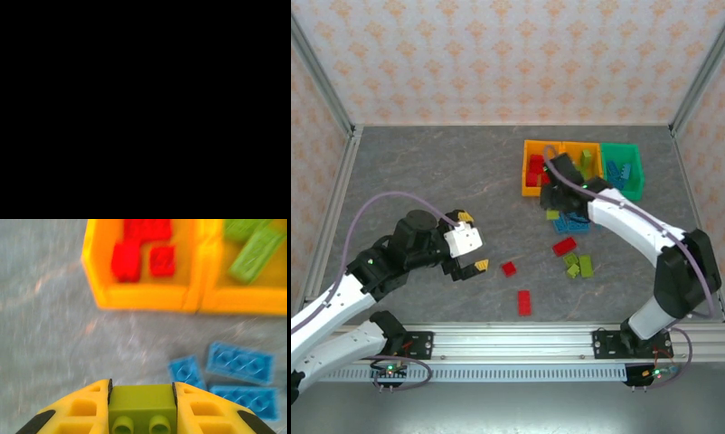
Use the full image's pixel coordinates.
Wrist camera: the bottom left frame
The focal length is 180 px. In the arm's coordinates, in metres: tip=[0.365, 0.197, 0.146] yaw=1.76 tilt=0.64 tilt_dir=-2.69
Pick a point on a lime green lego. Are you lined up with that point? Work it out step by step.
Lime green lego: at (142, 409)
Where the gripper would land if it went straight down: (145, 390)
Offset right in the image ≈ 0.004 m
Offset up in the image ≈ -0.001 m
Image right, in the arm's axes = (cos(yaw), sin(yaw)) = (cos(1.76), sin(1.76)) = (-0.188, 0.982)
Image up, in the arm's axes = (-sin(yaw), cos(yaw)) = (-0.982, -0.188)
Move = offset right · image right + offset up · image up = 0.004 · (-0.188, 0.982) + (-0.001) · (-0.982, -0.188) = (0.000, 0.004) m
Target = tip + move = (0.365, 0.197) + (0.000, 0.004) = (0.365, 0.201) m
Distance to move = √(0.000² + 0.004²) = 0.004 m
Lined up (within 0.02 m)? 0.004 < 0.02, so yes
